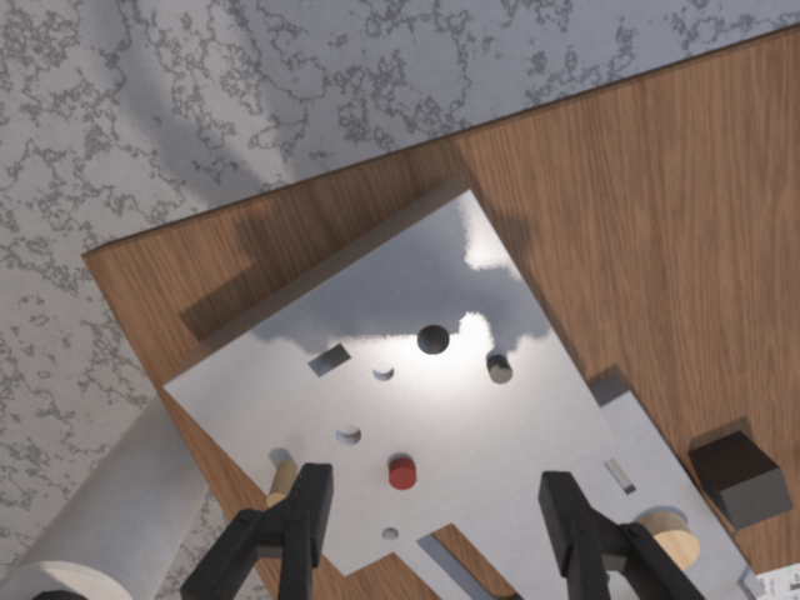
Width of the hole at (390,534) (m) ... 0.009 m
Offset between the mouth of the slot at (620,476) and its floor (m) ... 0.004 m
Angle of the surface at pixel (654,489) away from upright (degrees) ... 90°
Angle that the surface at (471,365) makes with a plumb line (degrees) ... 90°
